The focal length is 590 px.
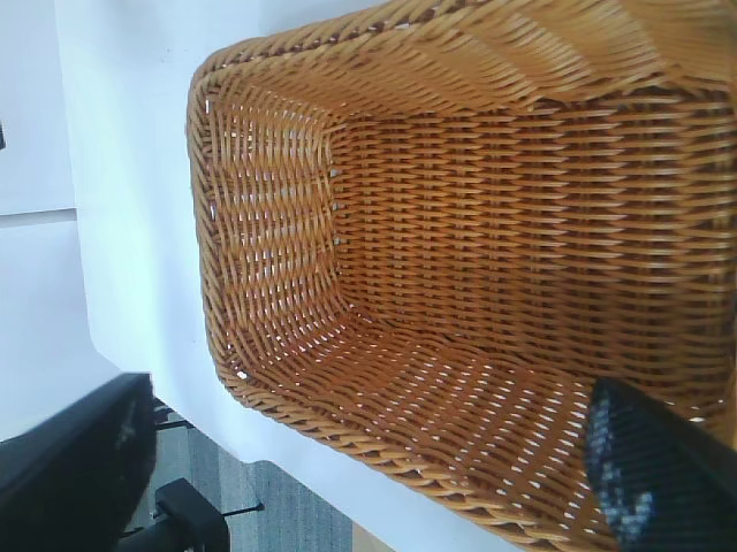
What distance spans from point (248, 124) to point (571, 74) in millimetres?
179

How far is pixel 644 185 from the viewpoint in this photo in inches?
9.27

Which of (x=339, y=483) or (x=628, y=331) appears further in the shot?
(x=339, y=483)

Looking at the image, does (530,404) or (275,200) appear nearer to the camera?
(530,404)

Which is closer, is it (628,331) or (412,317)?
(628,331)

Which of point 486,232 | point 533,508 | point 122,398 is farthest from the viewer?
point 486,232

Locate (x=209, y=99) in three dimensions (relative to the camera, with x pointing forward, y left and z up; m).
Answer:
(0.312, 0.086, 0.086)

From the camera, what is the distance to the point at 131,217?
0.593 m

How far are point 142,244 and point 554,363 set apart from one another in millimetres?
447

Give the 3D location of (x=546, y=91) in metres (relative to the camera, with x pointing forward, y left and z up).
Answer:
(0.246, -0.072, 0.071)

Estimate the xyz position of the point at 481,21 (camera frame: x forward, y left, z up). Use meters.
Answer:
(0.193, -0.036, 0.079)

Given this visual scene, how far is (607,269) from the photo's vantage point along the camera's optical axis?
0.252 metres

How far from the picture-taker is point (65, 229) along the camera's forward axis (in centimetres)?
77.2

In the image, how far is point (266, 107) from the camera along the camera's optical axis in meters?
0.326

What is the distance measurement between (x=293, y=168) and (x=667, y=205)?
0.206 metres

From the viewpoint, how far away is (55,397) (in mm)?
803

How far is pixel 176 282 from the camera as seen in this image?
55.0 cm

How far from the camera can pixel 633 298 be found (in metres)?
0.246

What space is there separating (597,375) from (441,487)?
8.9 cm

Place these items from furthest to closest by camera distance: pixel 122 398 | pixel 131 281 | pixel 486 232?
pixel 131 281
pixel 486 232
pixel 122 398

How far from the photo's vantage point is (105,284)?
0.669m

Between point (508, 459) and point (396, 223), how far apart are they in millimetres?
144

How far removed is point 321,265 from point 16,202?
1.822 ft
